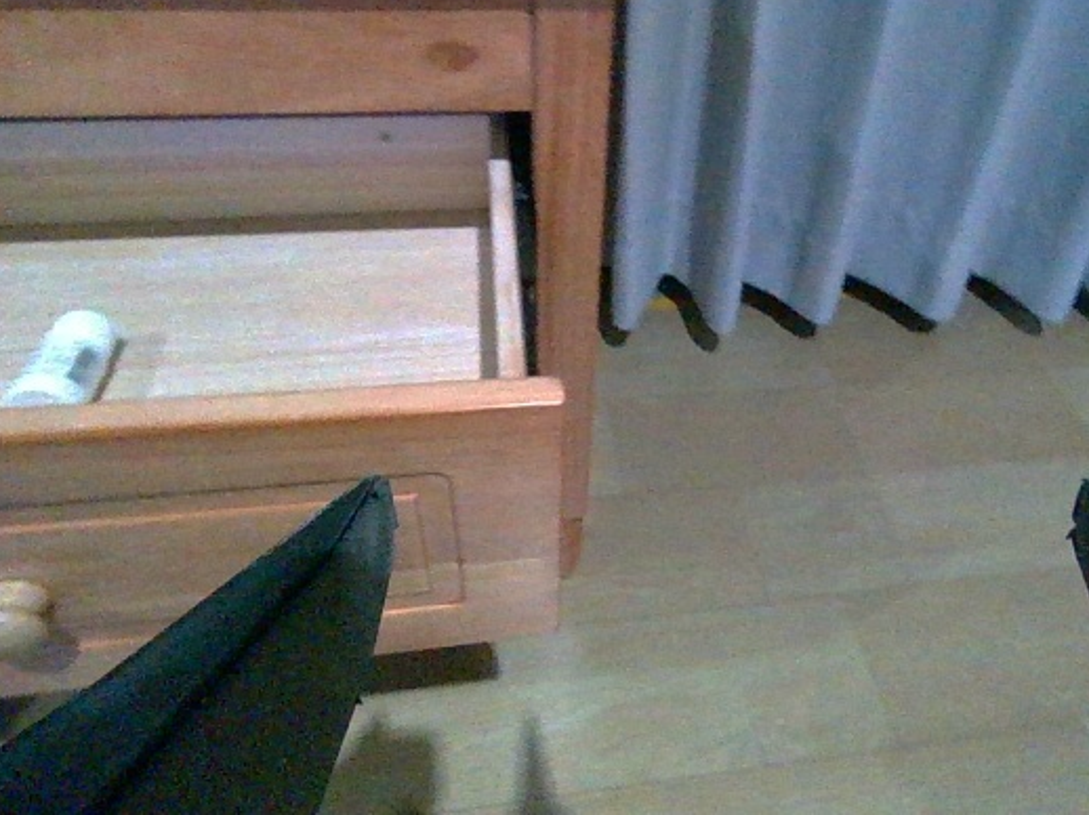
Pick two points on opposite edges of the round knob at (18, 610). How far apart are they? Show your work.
Physical span ≈ 2.4 cm
Edge pixels: (18, 580), (18, 654)
Apparent span = 654 - 580 = 74 px
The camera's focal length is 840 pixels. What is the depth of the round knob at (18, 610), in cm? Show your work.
Depth = focal length × physical span / apparent span = 840 × 2.4 / 74 = 27.2 cm
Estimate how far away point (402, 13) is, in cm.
38.5
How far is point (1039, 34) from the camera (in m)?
0.776
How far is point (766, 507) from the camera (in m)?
0.788
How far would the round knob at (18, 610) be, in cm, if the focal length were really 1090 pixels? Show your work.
Depth = focal length × physical span / apparent span = 1090 × 2.4 / 74 = 35.4 cm
